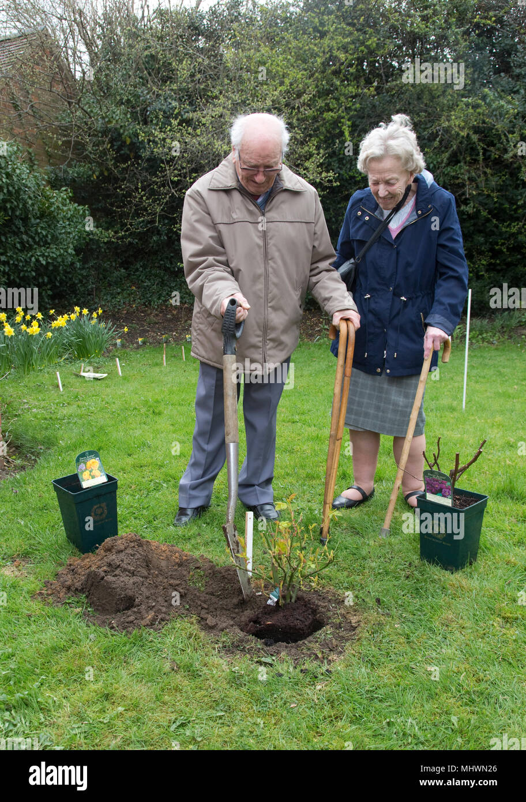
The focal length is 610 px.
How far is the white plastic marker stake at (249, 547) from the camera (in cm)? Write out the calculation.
Edge pixels: (250, 511), (249, 576)
Actual size ~ 29.1 cm
Apparent size = sqrt((250 - 249)**2 + (576 - 511)**2) = 65 px
Depth = focal length * actual size / apparent size = 610 * 29.1 / 65 = 273.1 cm
